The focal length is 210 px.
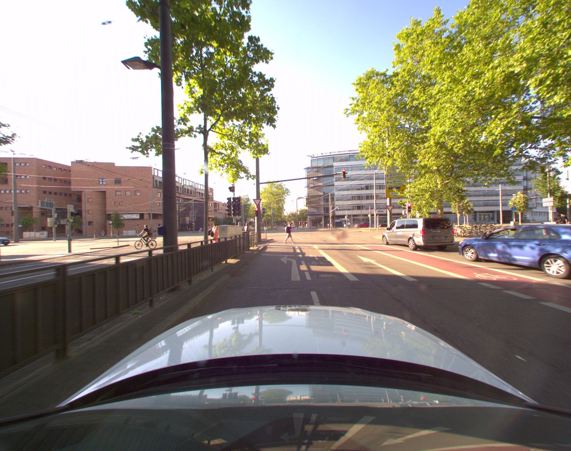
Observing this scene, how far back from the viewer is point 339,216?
74379 millimetres

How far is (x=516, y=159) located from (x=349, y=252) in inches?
721

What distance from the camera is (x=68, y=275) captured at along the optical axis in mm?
2331

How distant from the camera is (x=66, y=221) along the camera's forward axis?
54.7 m

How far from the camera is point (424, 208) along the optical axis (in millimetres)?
19981

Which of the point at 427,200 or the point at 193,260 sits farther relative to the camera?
the point at 427,200

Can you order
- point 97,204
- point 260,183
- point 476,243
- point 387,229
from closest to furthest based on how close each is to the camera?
point 476,243 < point 387,229 < point 260,183 < point 97,204

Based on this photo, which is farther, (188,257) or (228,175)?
(228,175)

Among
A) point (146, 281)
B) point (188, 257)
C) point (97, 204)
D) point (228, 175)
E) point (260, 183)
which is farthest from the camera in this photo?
point (97, 204)

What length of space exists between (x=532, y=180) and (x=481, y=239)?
34.7m

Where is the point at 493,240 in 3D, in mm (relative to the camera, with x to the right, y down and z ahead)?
(7212, 564, 7563)

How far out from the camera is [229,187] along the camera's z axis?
15.2 m

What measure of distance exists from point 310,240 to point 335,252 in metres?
8.31

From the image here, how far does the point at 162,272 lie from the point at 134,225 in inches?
2887

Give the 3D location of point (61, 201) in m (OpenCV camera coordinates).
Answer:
(-66.74, -6.66, 62.60)

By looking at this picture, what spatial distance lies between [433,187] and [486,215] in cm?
7215

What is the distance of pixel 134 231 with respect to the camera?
62.9m

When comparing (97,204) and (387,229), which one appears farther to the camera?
(97,204)

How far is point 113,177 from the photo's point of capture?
6235 cm

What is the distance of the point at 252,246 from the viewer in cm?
1450

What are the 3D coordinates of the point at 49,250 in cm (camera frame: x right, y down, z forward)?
(-2270, 243, 2020)

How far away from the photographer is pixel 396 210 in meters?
70.3

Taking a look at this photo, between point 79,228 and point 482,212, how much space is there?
120631 millimetres
